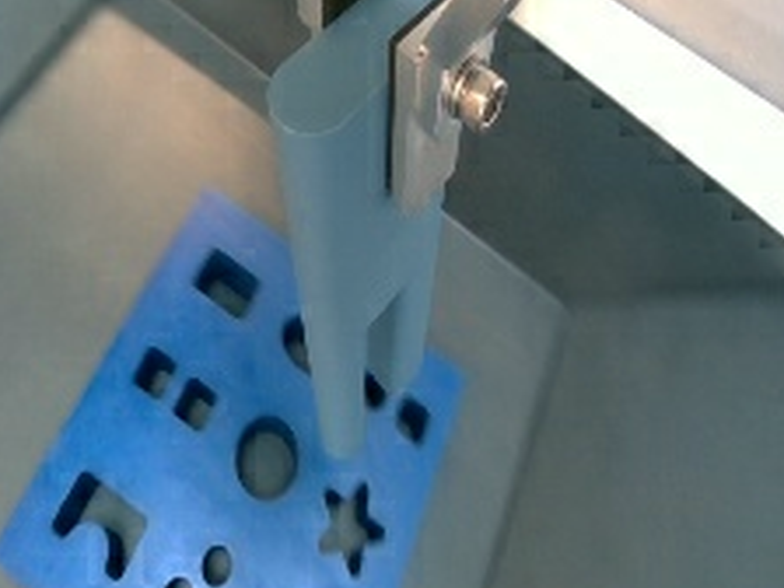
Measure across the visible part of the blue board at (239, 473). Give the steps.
Real span: about 23.0 cm
Edges: (88, 385), (405, 571)
Apparent span = sqrt((405 - 88)^2 + (571 - 385)^2) = 368 px
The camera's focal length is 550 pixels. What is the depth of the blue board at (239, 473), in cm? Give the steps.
Depth = focal length * real span / apparent span = 550 * 23.0 / 368 = 34.4 cm
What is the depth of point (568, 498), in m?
0.410
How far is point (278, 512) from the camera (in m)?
0.358
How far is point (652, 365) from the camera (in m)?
0.426
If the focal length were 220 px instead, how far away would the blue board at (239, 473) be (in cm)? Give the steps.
Depth = focal length * real span / apparent span = 220 * 23.0 / 368 = 13.8 cm
